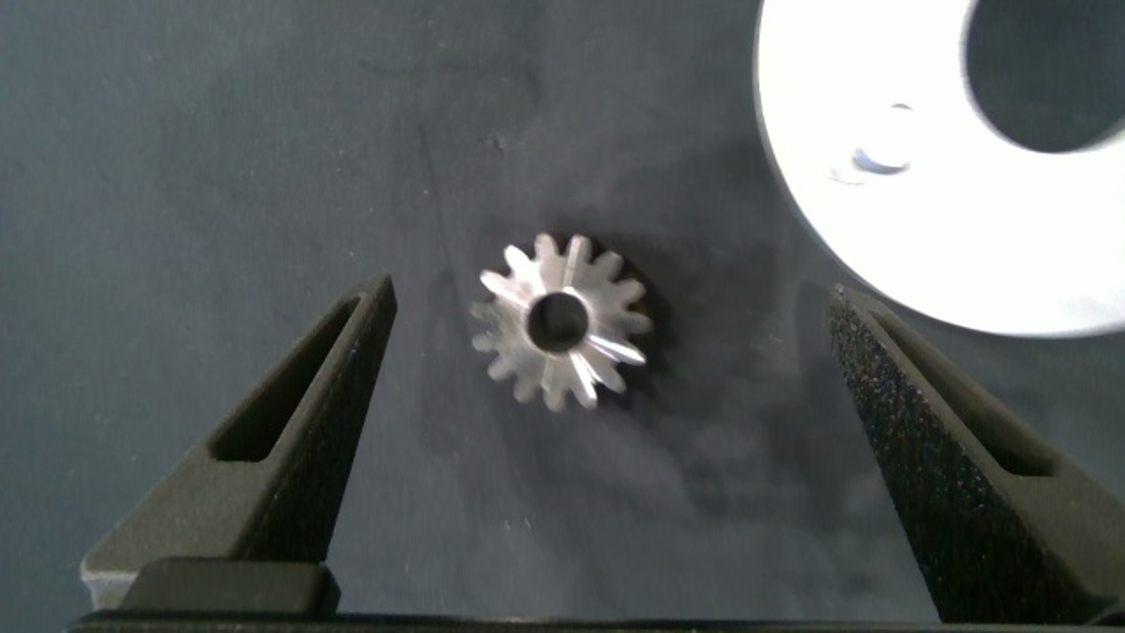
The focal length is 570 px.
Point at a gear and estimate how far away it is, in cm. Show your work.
Position in the image: (559, 319)
Edges: (488, 325), (648, 317)
Span in pixels = √((648 - 488)² + (325 - 317)²) = 160 px
Physical span ≈ 3.9 cm
Distance = focal length × physical span / span in pixels = 570 × 3.9 / 160 = 13.9 cm
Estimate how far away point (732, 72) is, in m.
0.144
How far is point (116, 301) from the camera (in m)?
0.172
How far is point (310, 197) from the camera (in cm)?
16.0
